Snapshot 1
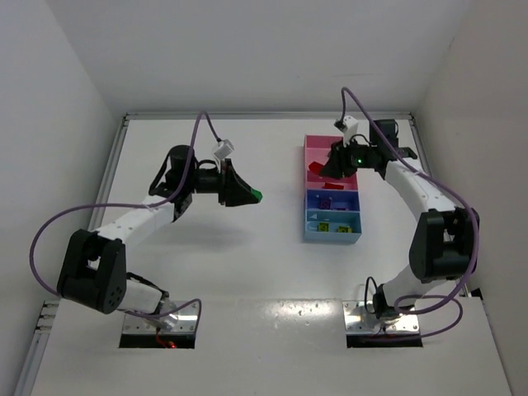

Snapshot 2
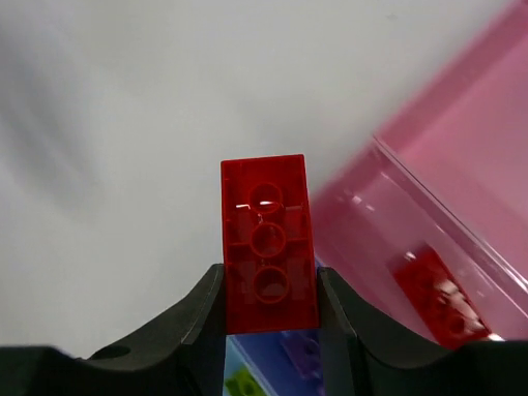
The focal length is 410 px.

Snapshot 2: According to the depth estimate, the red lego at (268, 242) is 142 millimeters from the camera.
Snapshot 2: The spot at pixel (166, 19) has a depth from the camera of 396 millimeters.
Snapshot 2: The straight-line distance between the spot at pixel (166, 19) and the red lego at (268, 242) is 328 millimeters.
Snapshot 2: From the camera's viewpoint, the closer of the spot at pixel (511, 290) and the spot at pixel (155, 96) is the spot at pixel (511, 290).
